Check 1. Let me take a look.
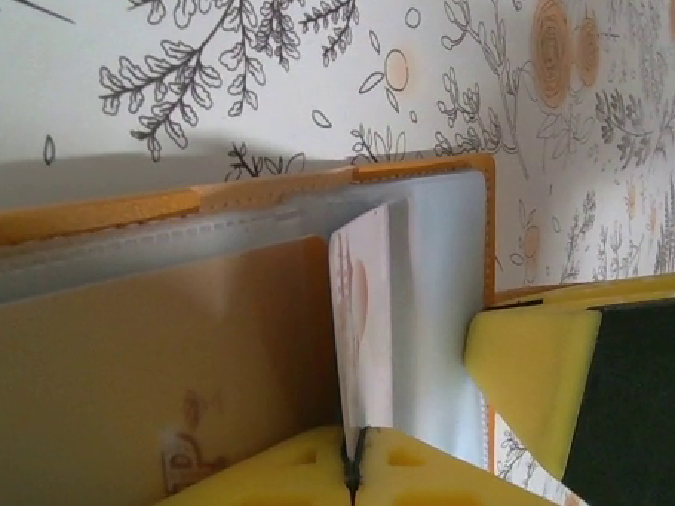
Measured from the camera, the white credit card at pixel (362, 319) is 10 centimetres away.
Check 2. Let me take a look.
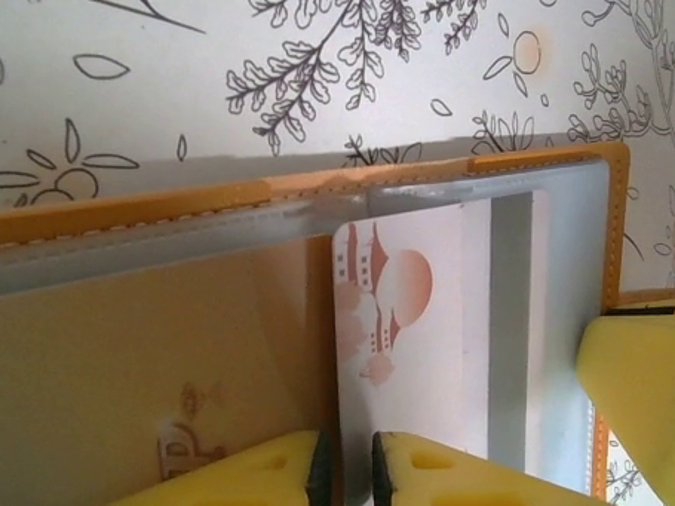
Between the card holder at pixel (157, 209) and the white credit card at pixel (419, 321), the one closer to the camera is the card holder.
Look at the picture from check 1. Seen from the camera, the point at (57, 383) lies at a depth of 7 centimetres.
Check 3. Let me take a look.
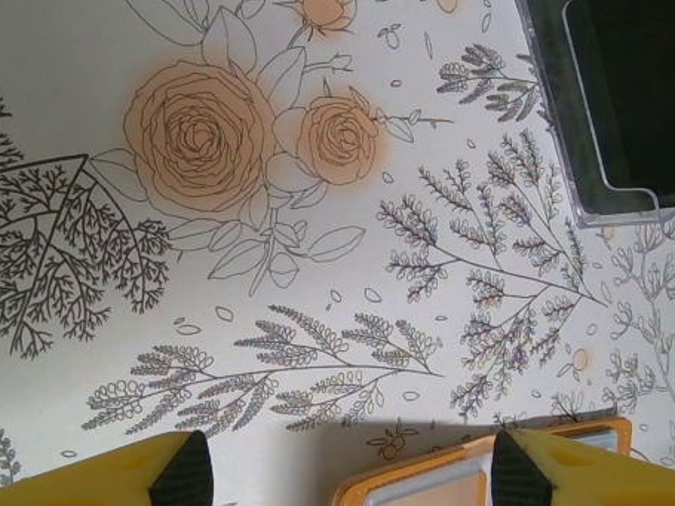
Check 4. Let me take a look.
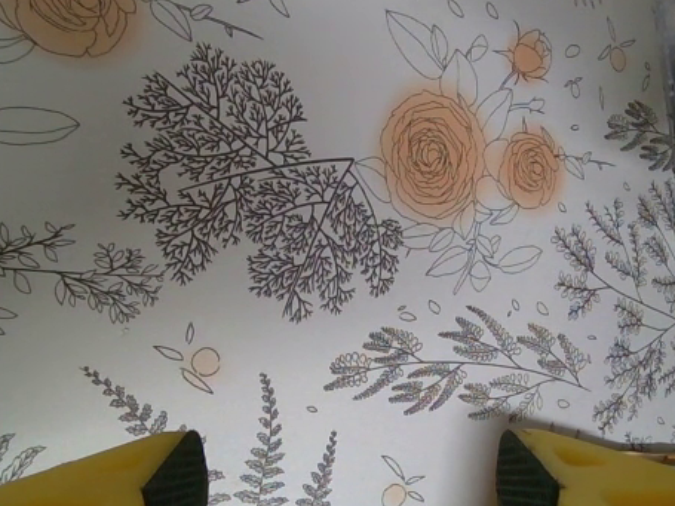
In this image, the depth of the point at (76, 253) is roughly 13 centimetres.
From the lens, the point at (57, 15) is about 13 centimetres away.
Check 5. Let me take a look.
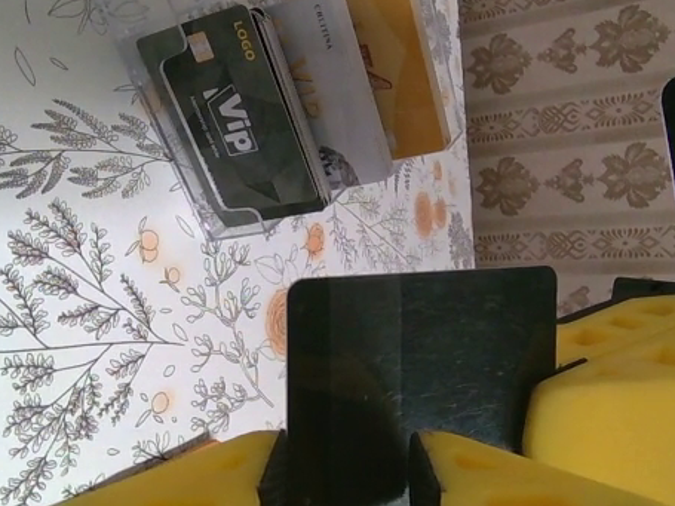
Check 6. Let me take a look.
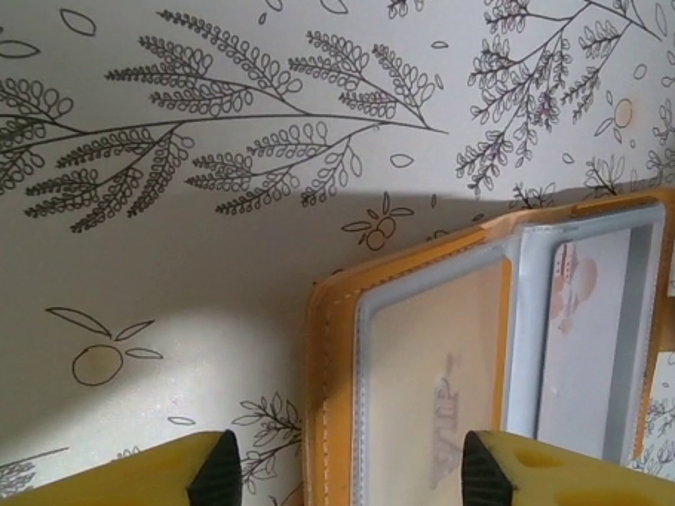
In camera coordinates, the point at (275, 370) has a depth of 13 centimetres.
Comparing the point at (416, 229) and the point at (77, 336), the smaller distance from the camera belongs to the point at (77, 336).
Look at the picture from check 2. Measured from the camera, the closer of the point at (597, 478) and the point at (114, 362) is the point at (114, 362).
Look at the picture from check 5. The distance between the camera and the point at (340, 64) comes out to 24 centimetres.
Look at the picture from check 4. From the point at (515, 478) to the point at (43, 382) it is 10 centimetres.
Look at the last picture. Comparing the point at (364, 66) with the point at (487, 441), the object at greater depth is the point at (364, 66).
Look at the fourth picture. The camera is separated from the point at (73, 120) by 13 centimetres.
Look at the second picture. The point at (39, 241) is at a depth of 6 centimetres.
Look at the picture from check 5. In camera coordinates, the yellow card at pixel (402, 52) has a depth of 25 centimetres.
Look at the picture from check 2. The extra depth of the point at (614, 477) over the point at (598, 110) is 4 centimetres.
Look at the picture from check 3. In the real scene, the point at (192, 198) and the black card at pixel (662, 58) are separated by 16 centimetres, point to point.
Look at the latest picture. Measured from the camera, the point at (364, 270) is 11 centimetres away.
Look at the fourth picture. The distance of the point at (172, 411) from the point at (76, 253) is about 4 centimetres.
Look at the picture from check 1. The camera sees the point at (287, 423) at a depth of 9 centimetres.
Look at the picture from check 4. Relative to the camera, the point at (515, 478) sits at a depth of 8 centimetres.
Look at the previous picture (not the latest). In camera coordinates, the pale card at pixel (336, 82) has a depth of 25 centimetres.
